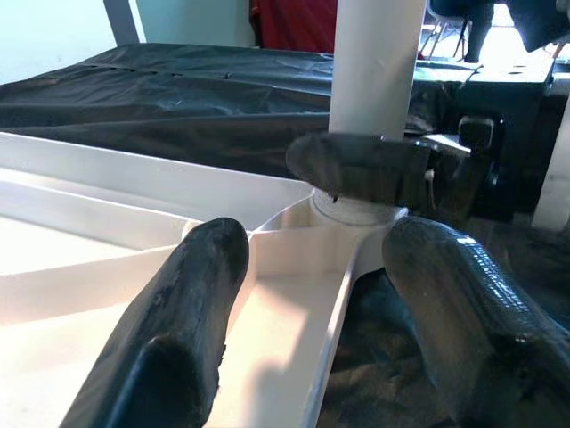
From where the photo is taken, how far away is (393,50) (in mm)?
139

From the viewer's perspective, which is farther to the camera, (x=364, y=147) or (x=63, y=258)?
(x=63, y=258)

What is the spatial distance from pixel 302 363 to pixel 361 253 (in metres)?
0.057

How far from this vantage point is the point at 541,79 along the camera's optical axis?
0.115 meters

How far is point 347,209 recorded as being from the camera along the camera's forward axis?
0.167 meters

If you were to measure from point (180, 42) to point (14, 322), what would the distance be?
0.866 meters

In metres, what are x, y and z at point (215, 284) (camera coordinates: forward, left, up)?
(0.073, 0.015, -0.014)

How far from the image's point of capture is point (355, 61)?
0.144 metres

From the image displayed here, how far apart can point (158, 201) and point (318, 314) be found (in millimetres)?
140

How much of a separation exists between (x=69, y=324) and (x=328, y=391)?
114mm

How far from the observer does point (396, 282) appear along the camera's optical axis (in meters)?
0.093

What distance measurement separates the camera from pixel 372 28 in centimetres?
13.6

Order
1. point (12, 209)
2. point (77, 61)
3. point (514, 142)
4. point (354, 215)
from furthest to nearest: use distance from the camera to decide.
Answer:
point (77, 61) > point (12, 209) > point (354, 215) > point (514, 142)

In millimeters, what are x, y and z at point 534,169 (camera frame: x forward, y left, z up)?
(118, -81, 15)

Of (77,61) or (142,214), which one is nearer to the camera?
(142,214)

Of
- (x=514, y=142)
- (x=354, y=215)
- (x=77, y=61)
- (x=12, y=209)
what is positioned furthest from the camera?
(x=77, y=61)

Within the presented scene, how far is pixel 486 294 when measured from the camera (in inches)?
2.45

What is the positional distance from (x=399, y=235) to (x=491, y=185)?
2.28 inches

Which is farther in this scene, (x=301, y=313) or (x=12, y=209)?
(x=12, y=209)

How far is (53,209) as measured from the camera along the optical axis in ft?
0.717

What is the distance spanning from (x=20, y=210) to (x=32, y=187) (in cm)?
2.3

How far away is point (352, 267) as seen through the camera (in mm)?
161

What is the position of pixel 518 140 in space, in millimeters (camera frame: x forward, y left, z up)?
(118, -76, 25)
